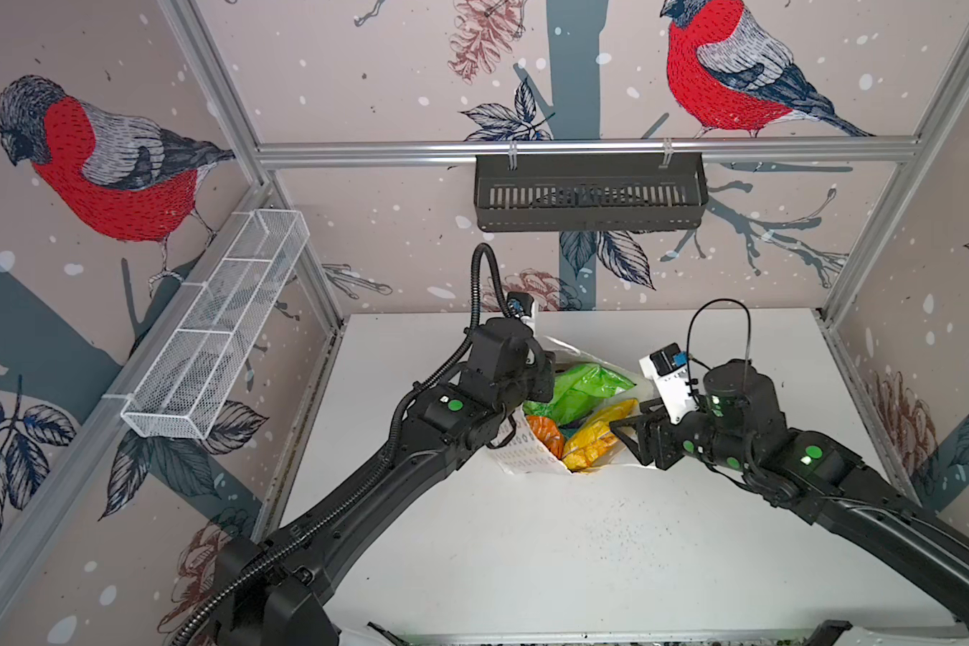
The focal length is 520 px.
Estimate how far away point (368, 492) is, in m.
0.469
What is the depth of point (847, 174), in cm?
99.5
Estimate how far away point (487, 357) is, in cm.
57.4
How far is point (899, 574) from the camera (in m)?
0.477
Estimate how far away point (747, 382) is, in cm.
54.6
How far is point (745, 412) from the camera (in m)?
0.531
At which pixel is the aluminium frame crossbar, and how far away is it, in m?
(663, 153), 0.915 m
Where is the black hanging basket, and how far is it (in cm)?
(511, 196), 95.0 cm
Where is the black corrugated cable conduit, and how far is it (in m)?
(314, 532), 0.434 m
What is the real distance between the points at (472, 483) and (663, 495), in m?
0.348
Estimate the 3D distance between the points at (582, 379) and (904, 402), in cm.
65.4
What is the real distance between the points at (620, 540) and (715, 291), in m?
0.633
